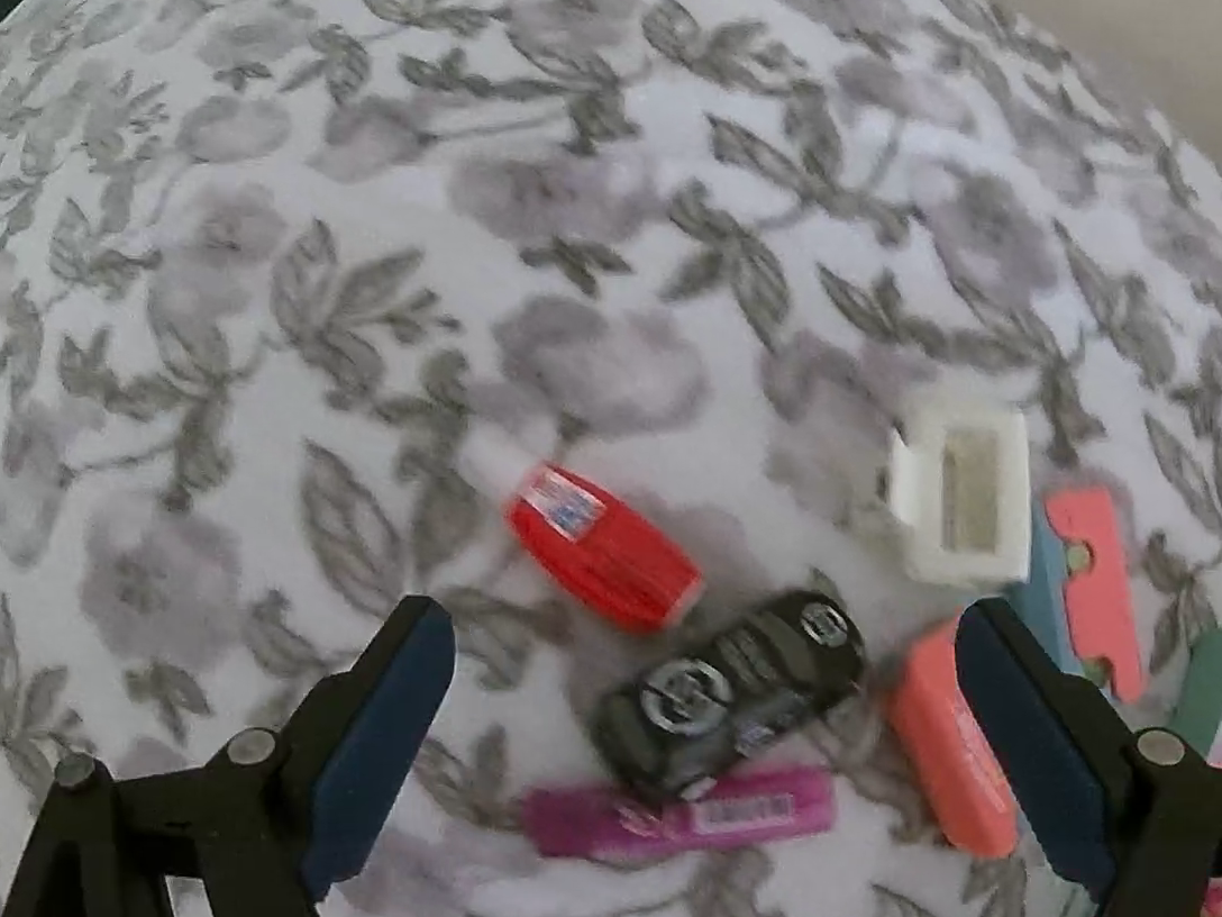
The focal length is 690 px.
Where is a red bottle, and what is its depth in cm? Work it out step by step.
Position in the image: (603, 552)
Endpoints: (542, 565), (603, 489)
Size in the image = sqrt((603 - 542)**2 + (565 - 489)**2) = 97 px
True size ~ 2.6 cm
Distance = focal length * true size / size in the image = 690 * 2.6 / 97 = 18.5 cm
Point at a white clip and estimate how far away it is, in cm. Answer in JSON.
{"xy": [963, 507], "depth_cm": 18.5}
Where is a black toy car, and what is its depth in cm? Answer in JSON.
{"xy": [732, 692], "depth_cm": 15.2}
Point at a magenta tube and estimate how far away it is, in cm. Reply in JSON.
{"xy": [682, 816], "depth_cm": 15.6}
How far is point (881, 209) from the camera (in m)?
0.251
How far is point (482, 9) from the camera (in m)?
0.275
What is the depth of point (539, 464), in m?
0.183
